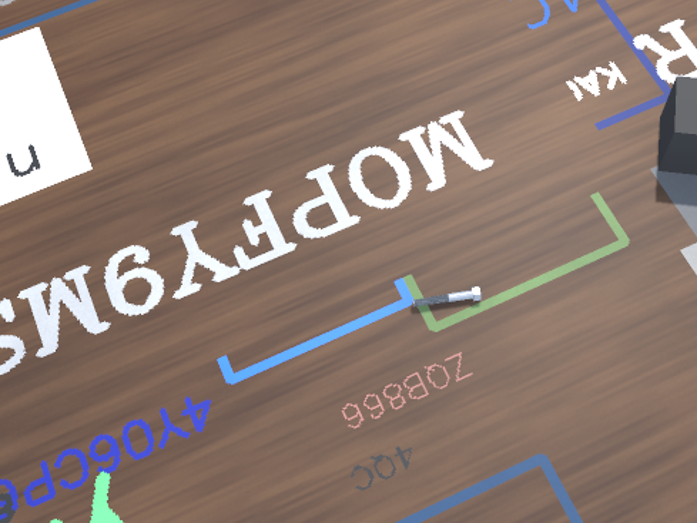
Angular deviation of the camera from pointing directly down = 27°
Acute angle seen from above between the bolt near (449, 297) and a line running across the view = 7°
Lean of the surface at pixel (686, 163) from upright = 0°
